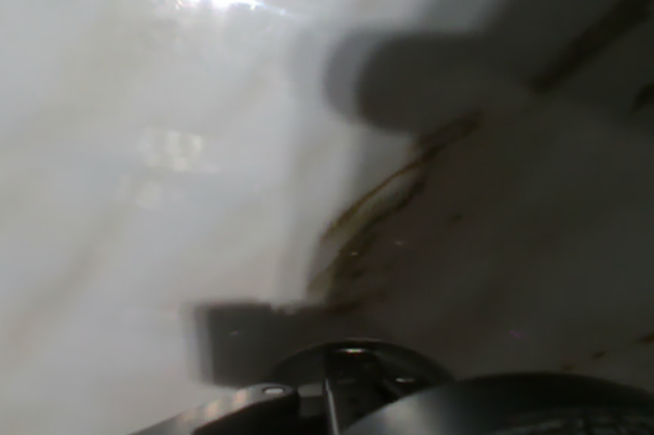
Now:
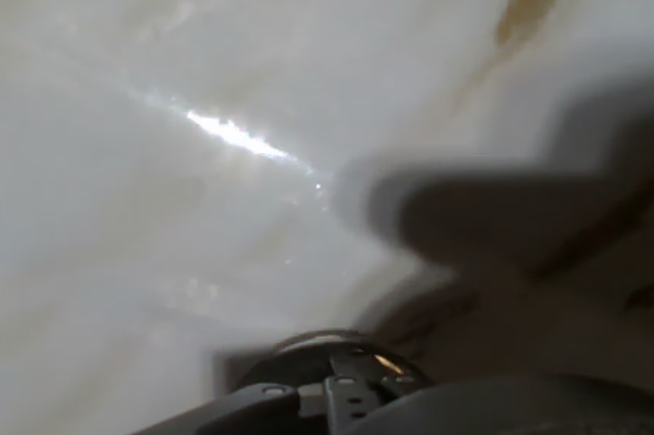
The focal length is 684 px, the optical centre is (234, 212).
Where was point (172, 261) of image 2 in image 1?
[146, 120]
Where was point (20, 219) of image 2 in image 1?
out of view
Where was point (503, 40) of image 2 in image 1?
out of view
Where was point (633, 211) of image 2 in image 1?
[640, 0]
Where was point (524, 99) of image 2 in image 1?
out of view
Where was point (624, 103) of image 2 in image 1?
out of view
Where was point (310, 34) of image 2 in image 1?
out of view
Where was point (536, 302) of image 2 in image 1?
[541, 113]
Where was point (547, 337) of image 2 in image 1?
[553, 149]
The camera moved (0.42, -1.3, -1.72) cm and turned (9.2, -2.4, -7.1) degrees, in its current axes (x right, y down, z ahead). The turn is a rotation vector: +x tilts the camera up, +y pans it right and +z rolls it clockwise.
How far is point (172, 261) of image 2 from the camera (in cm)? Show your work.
In image 1: (146, 120)
Lens distortion: small
Corrected for the turn = (146, 120) rotated by (-9.2, 2.4, 7.1) degrees = (181, 222)
Parallax in y = 222 - 261 = -39 px
Pixels from centre = 222 - 212 = 10 px
Depth = (focal length * move down - pixels from centre * move ahead) / parallax = (684 * (-1.3) - 10 * (-1.72)) / (-39) = (-889.2 - (-17.2)) / (-39) = -872 / (-39) = 22.4 cm
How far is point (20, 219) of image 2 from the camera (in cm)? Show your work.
In image 1: out of view, so can't triangulate
Estimated depth ≈ 22.9 cm
